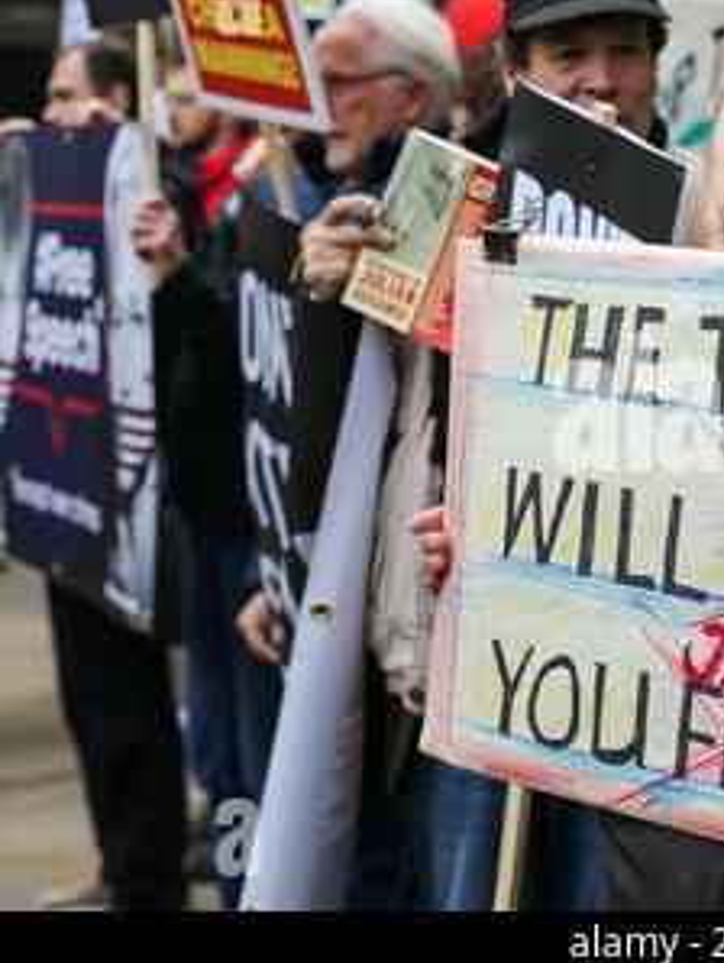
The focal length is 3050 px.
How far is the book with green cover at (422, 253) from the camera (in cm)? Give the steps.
Opposite edges: (463, 147), (393, 329)
True span ≈ 29.8 cm
Apparent span = √((463 − 393)² + (329 − 147)²) = 195 px
Distance from the camera = focal length × true span ÷ apparent span = 3050 × 29.8 ÷ 195 = 466.1 cm
